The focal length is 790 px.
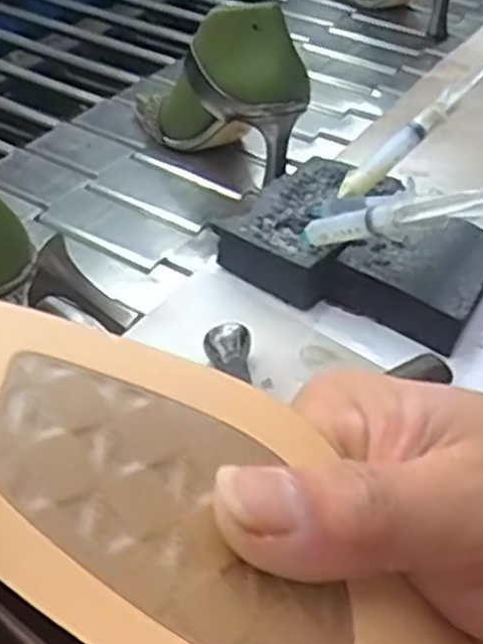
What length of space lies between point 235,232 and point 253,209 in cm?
2.8

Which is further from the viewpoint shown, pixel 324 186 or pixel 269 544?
pixel 324 186

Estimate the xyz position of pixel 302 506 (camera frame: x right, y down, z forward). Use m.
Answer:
(0.012, 0.037, 0.157)

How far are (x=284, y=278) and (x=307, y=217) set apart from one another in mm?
50

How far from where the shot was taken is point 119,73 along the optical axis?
0.912 metres

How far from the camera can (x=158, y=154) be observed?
0.764 meters

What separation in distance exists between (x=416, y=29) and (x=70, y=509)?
1.001m

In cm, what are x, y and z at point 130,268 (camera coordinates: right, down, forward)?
(-8.9, -4.2, 63.1)

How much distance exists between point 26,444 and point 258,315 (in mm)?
363

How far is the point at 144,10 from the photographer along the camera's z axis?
1.063 metres

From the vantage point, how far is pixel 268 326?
1.637 feet

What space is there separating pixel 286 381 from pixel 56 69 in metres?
0.622

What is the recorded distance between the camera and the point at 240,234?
0.517m

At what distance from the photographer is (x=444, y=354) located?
1.583 ft

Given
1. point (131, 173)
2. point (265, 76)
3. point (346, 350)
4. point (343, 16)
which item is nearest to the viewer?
point (346, 350)

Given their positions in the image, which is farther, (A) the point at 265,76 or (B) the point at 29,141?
(B) the point at 29,141

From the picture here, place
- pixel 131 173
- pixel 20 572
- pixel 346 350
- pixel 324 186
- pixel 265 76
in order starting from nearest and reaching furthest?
1. pixel 20 572
2. pixel 346 350
3. pixel 324 186
4. pixel 265 76
5. pixel 131 173

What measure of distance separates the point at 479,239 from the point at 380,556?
0.396 meters

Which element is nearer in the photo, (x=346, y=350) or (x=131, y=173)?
(x=346, y=350)

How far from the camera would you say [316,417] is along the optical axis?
19.5 cm

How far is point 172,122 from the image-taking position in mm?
749

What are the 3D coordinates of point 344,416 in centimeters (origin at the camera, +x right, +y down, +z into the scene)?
(2.5, 2.3, 19.6)

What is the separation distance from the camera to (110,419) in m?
0.165
